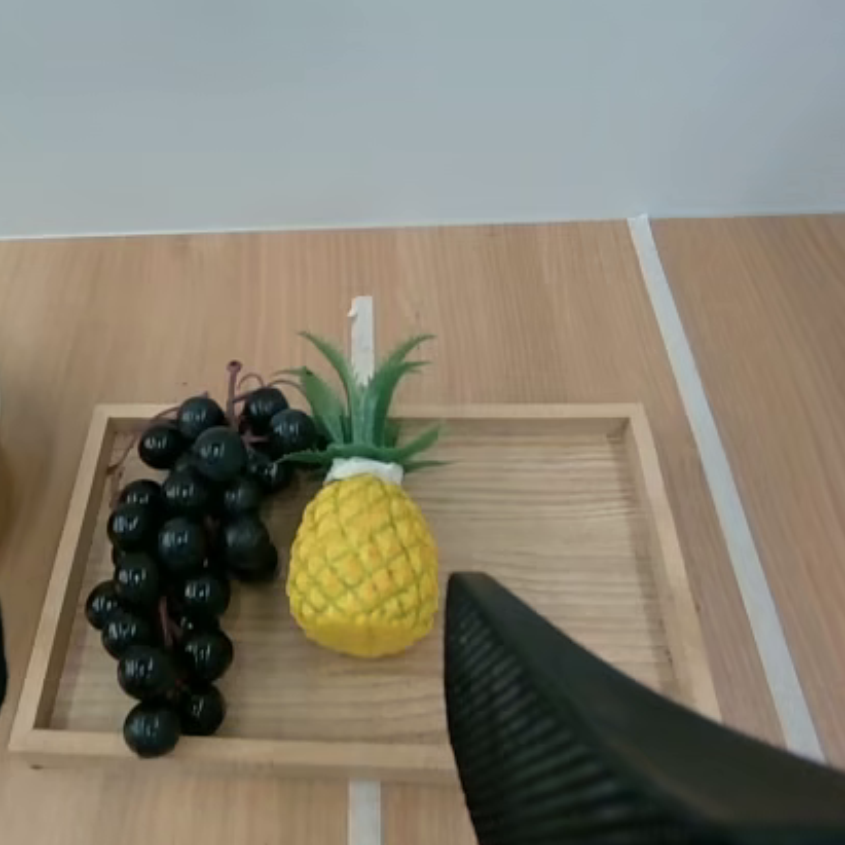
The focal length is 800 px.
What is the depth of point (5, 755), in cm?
31.8
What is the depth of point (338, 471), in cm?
31.7
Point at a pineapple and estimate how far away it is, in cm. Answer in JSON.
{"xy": [362, 566], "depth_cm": 28.3}
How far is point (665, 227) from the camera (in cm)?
46.7
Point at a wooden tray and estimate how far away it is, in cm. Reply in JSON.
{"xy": [549, 504], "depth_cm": 35.6}
